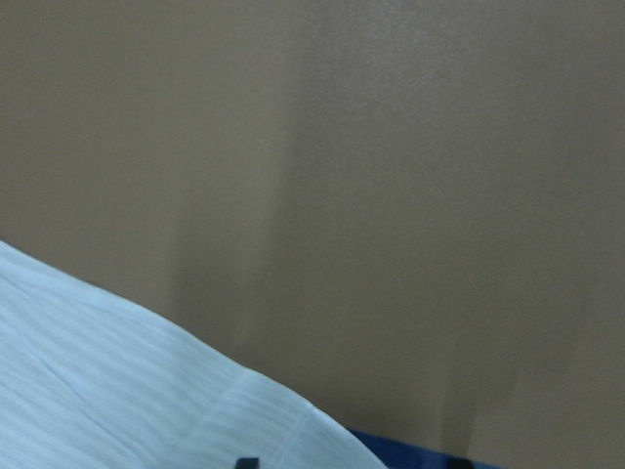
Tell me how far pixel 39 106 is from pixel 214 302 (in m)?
0.094

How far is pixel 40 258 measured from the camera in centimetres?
16.2

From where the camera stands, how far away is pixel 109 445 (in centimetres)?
15.9

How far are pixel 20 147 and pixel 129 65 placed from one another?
4.9 cm

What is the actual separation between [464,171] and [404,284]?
0.145ft

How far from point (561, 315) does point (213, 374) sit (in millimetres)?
122

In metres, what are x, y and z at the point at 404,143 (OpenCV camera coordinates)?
(0.031, -0.031, 0.156)

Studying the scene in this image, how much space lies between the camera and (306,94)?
0.516 ft

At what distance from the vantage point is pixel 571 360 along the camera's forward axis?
0.155 metres

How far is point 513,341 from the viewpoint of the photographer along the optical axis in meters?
0.155

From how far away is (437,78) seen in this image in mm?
155

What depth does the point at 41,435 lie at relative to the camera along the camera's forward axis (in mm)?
160

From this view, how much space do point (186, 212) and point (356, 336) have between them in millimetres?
74

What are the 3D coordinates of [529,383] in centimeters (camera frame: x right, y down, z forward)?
(7.4, 5.2, 15.5)

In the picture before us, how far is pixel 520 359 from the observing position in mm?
155

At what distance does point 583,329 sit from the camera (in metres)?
0.154

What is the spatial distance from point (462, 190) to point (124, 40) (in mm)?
130

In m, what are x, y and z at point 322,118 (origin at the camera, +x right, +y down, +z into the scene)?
(0.003, -0.040, 0.157)
